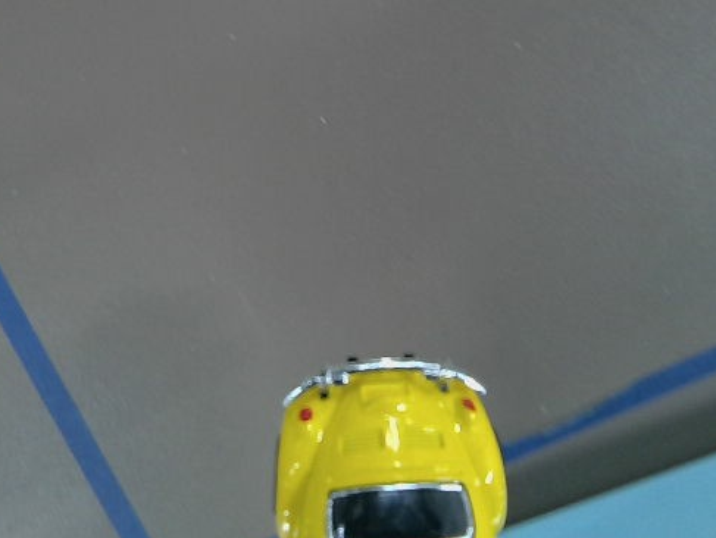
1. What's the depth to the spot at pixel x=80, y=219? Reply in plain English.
The camera is separated from the spot at pixel x=80, y=219 by 0.237 m.
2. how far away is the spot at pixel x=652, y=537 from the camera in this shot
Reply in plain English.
The estimated depth of the spot at pixel x=652, y=537 from the camera is 0.264 m.
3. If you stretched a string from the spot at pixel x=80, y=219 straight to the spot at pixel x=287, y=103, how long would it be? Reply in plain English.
The direct distance between the spot at pixel x=80, y=219 and the spot at pixel x=287, y=103 works out to 0.084 m.
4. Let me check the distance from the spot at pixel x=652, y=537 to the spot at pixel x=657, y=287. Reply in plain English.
The segment joining the spot at pixel x=652, y=537 and the spot at pixel x=657, y=287 has a length of 0.096 m.
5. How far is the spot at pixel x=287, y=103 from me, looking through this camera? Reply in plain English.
Seen from the camera, the spot at pixel x=287, y=103 lies at a depth of 0.234 m.
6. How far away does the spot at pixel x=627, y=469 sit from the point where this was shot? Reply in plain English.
The spot at pixel x=627, y=469 appears at a camera distance of 0.261 m.
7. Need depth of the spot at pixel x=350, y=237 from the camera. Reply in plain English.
The photo places the spot at pixel x=350, y=237 at a depth of 0.242 m.
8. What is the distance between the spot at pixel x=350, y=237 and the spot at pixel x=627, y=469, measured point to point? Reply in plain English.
The spot at pixel x=627, y=469 lies at a distance from the spot at pixel x=350, y=237 of about 0.136 m.
